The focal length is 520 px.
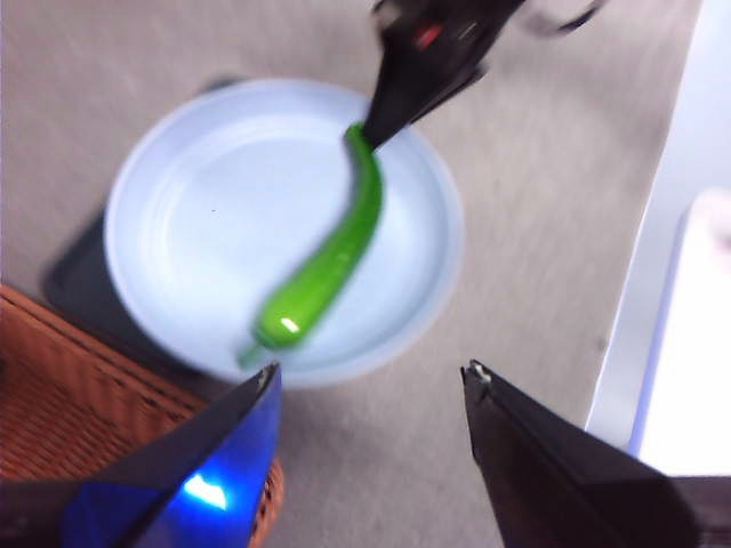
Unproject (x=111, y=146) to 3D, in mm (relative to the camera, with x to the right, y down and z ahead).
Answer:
(-248, -121, 493)

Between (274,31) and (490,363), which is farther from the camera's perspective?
(274,31)

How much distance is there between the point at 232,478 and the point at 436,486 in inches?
1.39

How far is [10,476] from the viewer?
1.138 ft

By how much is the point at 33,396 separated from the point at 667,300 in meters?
0.495

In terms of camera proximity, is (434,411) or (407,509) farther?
(434,411)

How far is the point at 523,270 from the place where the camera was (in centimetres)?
43.8

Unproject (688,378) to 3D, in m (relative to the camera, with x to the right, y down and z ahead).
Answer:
(0.241, 0.080, 0.400)

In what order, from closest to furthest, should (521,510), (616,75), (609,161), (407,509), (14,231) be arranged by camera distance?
(521,510)
(407,509)
(14,231)
(609,161)
(616,75)

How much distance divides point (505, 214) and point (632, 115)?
0.186 m

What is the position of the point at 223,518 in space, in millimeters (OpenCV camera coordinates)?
(-15, 25, 52)

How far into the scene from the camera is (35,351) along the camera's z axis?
0.359m

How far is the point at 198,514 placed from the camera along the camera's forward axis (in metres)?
0.053

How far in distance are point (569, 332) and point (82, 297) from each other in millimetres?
384

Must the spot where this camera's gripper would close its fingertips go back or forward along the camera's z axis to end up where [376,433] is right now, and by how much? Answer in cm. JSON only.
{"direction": "back", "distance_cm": 1.8}

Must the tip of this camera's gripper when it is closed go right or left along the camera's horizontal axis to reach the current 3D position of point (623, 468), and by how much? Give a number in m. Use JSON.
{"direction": "right", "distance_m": 0.033}

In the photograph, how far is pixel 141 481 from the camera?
0.066m

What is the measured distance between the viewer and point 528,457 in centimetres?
7.9

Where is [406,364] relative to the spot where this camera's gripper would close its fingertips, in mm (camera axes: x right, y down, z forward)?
(24, 42, 261)

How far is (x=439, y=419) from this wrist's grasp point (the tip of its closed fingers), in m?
0.261

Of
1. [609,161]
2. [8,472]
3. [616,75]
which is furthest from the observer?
[616,75]

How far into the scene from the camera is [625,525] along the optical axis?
0.052m

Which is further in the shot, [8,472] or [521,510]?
[8,472]

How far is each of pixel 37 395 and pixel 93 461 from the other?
0.222 ft

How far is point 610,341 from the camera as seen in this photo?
0.410 m

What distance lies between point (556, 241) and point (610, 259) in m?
0.046

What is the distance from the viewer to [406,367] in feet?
1.289
